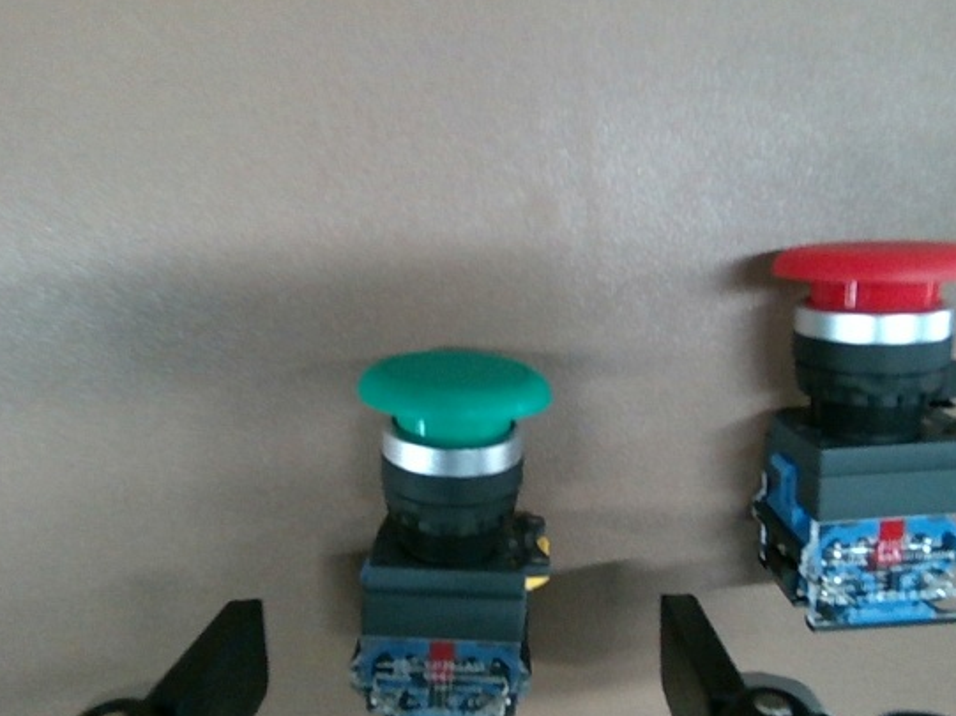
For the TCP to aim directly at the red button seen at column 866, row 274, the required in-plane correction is 0.077 meters to the right and 0.080 meters up.
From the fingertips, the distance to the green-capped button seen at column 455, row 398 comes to 0.063 meters.
